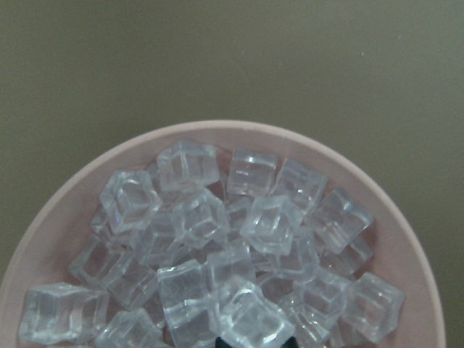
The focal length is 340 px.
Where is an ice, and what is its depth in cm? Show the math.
Position in the image: (71, 304)
Endpoints: (26, 308), (105, 323)
Apparent span = sqrt((105 - 26)^2 + (323 - 308)^2) = 80 px
True span: about 4.0 cm
Depth = focal length * true span / apparent span = 340 * 4.0 / 80 = 17.0 cm
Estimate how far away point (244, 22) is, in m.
0.262
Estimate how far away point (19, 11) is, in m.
0.261
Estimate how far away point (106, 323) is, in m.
0.185
